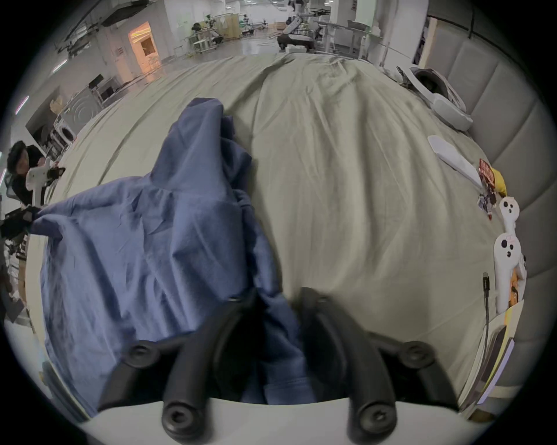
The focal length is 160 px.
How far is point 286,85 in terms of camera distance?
0.215m

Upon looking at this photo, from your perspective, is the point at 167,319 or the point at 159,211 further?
the point at 159,211

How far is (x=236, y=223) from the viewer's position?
0.379ft

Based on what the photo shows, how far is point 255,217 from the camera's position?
12.4cm

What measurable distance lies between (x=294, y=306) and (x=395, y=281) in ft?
0.267

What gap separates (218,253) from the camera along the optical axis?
0.353 feet

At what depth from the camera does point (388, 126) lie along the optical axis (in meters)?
0.172

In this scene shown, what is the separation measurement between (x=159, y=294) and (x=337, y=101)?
0.315m

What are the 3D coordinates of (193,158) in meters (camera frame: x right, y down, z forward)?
(-0.077, -0.059, 0.131)

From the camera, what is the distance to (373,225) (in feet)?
0.392

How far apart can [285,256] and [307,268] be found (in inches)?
0.71

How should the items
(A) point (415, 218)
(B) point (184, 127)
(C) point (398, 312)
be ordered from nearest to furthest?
(C) point (398, 312) < (A) point (415, 218) < (B) point (184, 127)

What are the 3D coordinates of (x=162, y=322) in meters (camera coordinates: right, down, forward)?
(-0.091, 0.078, 0.093)

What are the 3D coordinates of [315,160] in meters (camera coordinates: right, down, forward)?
(0.034, -0.058, 0.144)

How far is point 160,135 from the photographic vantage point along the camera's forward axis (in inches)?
6.84

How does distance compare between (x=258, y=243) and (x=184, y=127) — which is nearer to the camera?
(x=258, y=243)

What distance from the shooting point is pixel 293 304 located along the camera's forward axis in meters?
0.102

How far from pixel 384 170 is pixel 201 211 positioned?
0.567 feet

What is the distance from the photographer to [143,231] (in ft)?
0.402

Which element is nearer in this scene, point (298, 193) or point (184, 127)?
point (298, 193)

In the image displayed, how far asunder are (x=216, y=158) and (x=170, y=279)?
0.348ft

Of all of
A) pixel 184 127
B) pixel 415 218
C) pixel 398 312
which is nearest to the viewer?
pixel 398 312

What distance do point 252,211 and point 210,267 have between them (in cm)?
5.2
